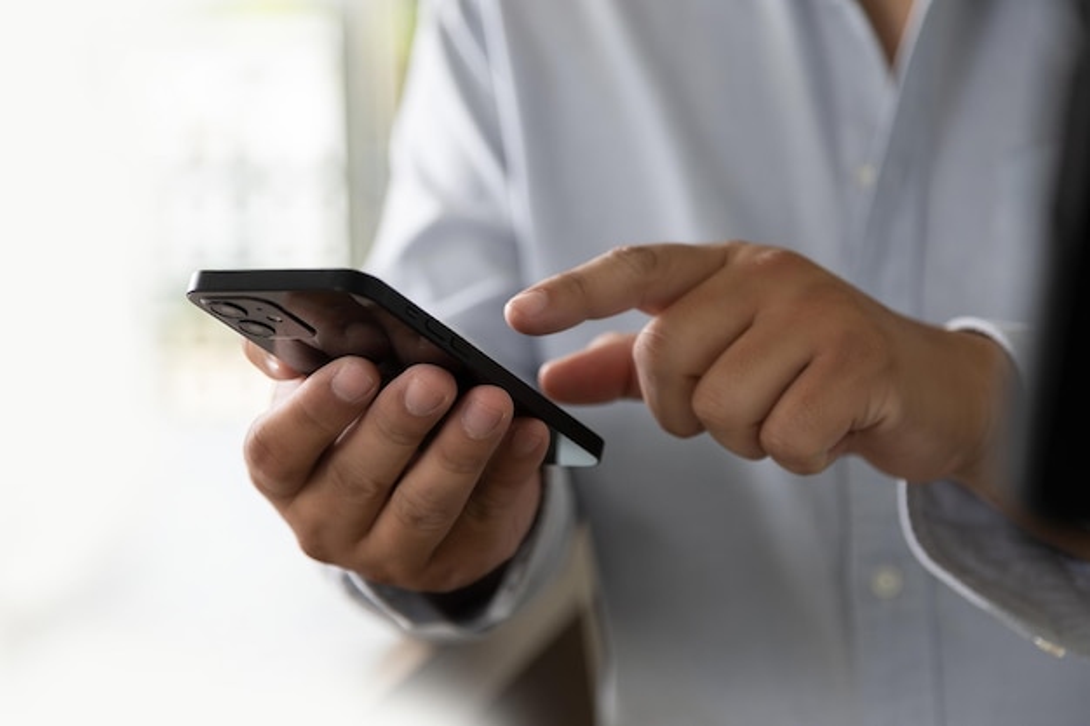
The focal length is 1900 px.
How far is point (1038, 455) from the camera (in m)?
0.413
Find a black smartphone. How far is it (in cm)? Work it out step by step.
Location: (371, 335)
Edge pixels: (197, 272), (601, 439)
Apparent span = √((601 - 197)² + (439 - 272)²) = 437 px
Actual span ≈ 14.5 cm
Depth = focal length × actual span / apparent span = 1900 × 14.5 / 437 = 63.0 cm
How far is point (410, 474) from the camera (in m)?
0.699
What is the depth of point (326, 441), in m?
0.688
